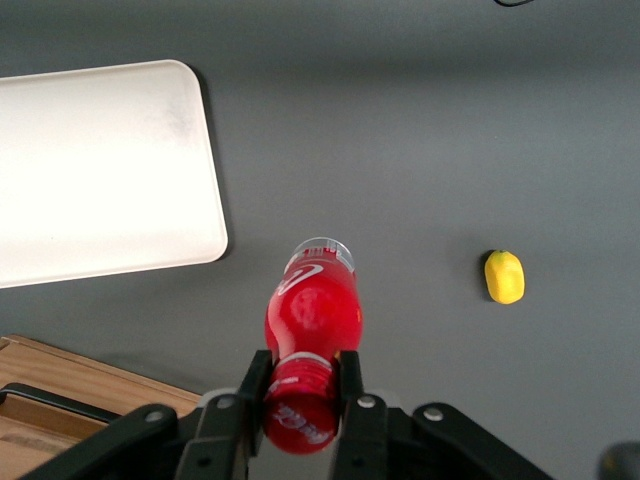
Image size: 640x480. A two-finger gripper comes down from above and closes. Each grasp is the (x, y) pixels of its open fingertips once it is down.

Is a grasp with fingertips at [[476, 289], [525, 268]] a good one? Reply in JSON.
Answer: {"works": true}

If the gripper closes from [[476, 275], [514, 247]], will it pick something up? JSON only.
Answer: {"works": true}

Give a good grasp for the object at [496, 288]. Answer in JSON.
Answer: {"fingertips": [[475, 283], [525, 268]]}

